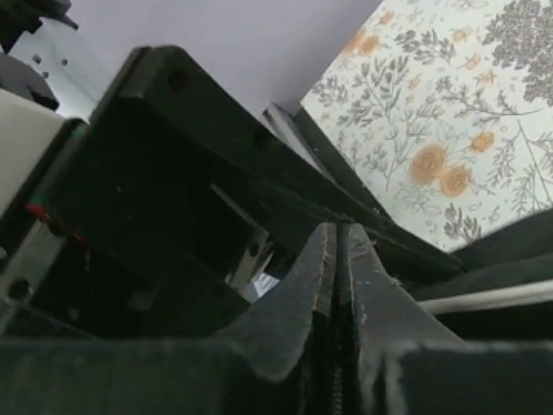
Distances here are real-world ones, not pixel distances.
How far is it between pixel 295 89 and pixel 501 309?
66.2cm

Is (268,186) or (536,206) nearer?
(268,186)

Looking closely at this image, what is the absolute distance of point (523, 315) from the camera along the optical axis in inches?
6.23

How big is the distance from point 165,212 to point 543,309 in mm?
117

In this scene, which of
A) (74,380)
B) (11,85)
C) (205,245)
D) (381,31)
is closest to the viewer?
(74,380)

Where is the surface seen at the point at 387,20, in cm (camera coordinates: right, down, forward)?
(12.7, -21.4, 66.8)

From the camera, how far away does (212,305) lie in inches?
8.54

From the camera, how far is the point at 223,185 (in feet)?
0.677

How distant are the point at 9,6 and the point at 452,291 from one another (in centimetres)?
41.0

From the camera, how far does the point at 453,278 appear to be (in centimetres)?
19.1

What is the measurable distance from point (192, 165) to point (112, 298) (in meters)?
0.049

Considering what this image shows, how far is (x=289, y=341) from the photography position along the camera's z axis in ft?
0.262

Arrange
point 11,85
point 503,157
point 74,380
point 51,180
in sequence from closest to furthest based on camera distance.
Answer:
point 74,380, point 51,180, point 11,85, point 503,157

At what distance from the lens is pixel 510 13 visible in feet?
1.688

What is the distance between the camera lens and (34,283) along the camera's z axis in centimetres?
17.3

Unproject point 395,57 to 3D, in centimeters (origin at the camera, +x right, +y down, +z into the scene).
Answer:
(12.7, -16.0, 62.3)

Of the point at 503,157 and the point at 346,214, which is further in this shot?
the point at 503,157

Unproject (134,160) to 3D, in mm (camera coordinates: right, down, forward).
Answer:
(-43, -15, 187)

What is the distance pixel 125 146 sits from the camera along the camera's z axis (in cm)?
18.4

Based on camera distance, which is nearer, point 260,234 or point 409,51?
point 260,234

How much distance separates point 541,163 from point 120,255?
337 millimetres

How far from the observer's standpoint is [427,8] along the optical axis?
2.029ft

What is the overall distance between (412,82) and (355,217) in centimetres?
42.5
